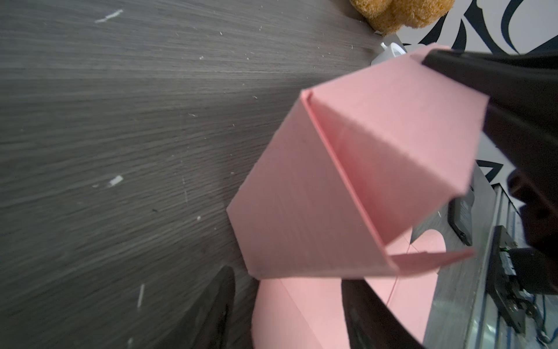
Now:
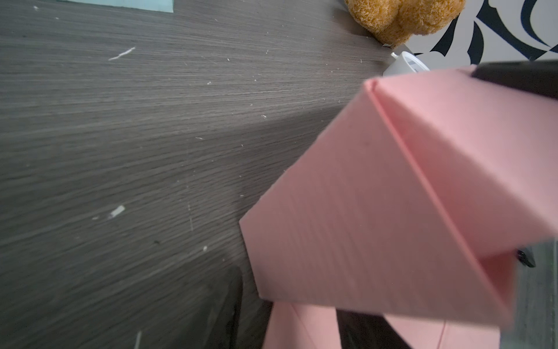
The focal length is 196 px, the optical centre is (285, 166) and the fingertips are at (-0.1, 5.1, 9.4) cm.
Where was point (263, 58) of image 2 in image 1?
[256, 34]
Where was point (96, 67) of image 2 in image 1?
[82, 29]
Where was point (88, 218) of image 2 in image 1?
[88, 185]
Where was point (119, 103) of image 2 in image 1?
[110, 72]
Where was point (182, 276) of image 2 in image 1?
[178, 241]
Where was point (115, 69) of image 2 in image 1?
[103, 33]
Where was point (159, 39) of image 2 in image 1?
[149, 3]
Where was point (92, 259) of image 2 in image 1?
[95, 222]
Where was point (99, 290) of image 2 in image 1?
[104, 249]
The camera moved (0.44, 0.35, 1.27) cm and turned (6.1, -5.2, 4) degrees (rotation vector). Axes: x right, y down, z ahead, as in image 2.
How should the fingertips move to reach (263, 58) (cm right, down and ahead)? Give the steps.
Match in image 1: (256, 34)
Lens distortion: small
Corrected for the turn = (256, 34) rotated by (-6.1, 5.2, -4) degrees = (267, 65)
Shift in y = 65 - 58 = 7 px, too small to triangulate
Depth ≈ 22.3 cm
Right of the camera ≈ -2.6 cm
Down from the camera ≈ -11.6 cm
Offset = (right, down, depth) - fingertips = (-2.6, -11.6, 22.3) - (-0.1, 5.1, 9.4) = (-2.5, -16.7, 12.9) cm
Is that point where the fingertips would close? no
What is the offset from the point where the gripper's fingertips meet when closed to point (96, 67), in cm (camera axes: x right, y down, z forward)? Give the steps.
Match in image 1: (82, 29)
Lens distortion: small
Corrected for the turn = (82, 29) rotated by (-6.1, 5.2, -4) degrees = (119, 79)
Shift in x = 119 - 96 = 23 px
Pixels from centre = 119 - 285 = -166 px
Depth = (focal length × move right - pixels from centre × move ahead) / shift = (196 × 0.44 - (-166) × 1.27) / 23 = (86.24 - (-210.82)) / 23 = 297.06 / 23 = 12.9 cm
Right of the camera ≈ -12.6 cm
Down from the camera ≈ -6.1 cm
Offset = (right, down, depth) - fingertips = (-12.6, -6.1, 12.9) - (-0.1, 5.1, 9.4) = (-12.5, -11.2, 3.5) cm
Is that point where the fingertips would close? no
